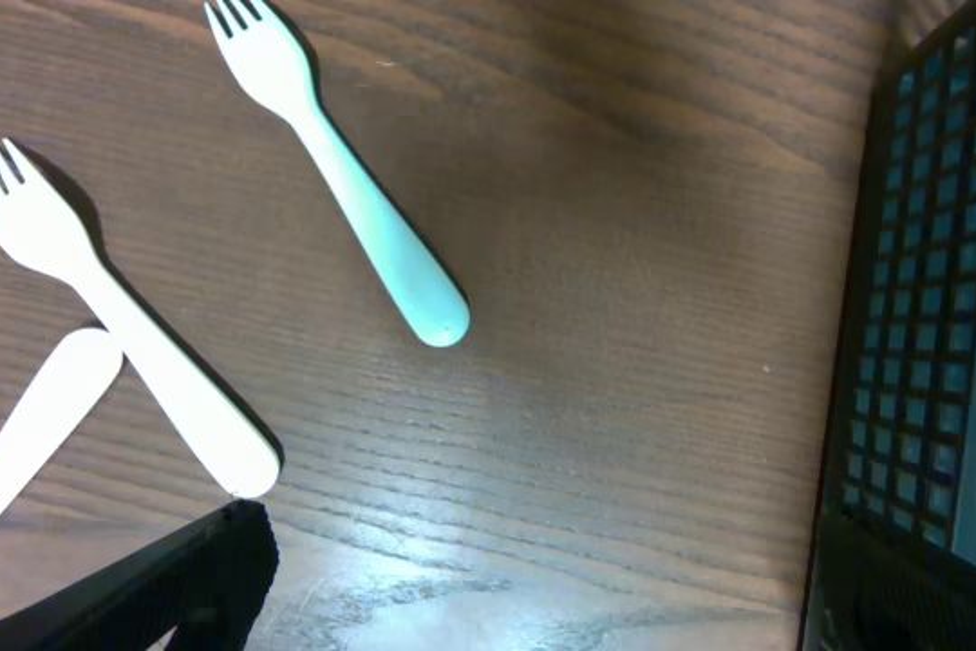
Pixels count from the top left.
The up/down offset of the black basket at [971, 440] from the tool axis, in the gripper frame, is 27 mm down.
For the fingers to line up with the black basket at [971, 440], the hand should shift 120 mm right.
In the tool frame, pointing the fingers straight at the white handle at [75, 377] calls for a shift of 170 mm left and 38 mm down.
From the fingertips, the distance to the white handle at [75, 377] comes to 208 mm.
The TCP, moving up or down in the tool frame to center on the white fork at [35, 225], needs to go 13 mm up.
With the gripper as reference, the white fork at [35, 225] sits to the left.
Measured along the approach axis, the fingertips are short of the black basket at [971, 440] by 60 mm.
